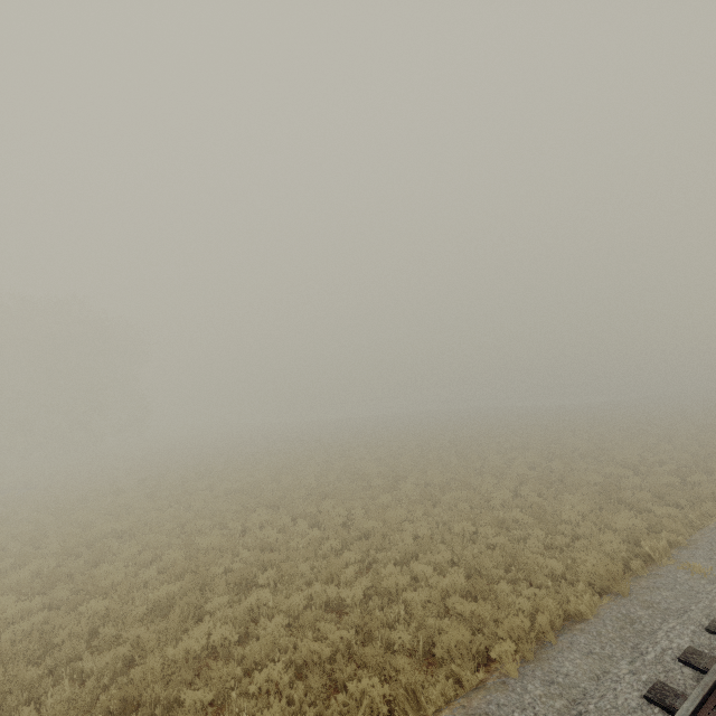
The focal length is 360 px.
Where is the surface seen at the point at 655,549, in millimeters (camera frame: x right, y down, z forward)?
(7117, 4597, 8578)

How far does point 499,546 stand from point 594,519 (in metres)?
3.91

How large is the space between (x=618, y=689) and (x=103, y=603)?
10082mm

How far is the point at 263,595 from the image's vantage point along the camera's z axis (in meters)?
8.12

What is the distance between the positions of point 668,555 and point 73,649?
13243 millimetres

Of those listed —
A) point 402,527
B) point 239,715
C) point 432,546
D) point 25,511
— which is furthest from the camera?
point 25,511

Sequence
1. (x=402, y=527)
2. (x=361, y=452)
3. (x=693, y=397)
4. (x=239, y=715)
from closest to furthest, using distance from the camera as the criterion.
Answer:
(x=239, y=715) → (x=402, y=527) → (x=361, y=452) → (x=693, y=397)

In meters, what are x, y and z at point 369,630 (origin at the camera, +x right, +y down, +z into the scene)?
(0.23, 5.28, 6.93)

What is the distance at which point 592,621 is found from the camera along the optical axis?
649 centimetres

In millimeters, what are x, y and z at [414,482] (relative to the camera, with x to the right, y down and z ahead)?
(2799, 6179, 17734)

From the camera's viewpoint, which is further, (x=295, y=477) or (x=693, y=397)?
(x=693, y=397)

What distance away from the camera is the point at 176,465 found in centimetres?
2733

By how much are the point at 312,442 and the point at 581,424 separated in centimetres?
2467

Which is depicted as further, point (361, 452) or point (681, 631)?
point (361, 452)

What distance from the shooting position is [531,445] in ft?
79.8

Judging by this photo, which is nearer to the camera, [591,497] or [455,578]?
[455,578]

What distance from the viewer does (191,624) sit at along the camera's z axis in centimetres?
718

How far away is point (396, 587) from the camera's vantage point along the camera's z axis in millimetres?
8188

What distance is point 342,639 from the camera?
6941 mm

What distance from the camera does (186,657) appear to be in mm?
6535

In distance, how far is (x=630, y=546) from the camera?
30.6 ft
